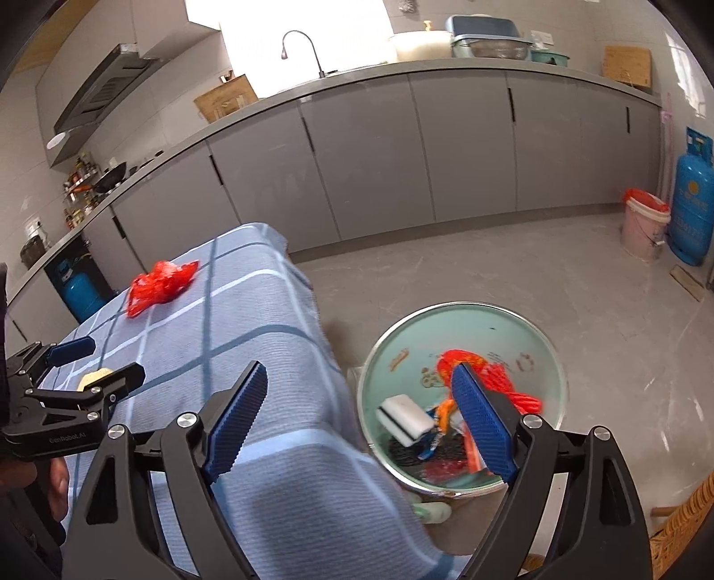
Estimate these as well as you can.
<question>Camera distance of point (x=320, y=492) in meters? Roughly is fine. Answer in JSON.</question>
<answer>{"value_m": 0.11}</answer>
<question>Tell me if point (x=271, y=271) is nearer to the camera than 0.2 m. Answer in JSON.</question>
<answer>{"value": false}</answer>
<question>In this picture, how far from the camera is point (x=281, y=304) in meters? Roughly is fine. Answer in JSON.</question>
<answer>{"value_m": 0.25}</answer>
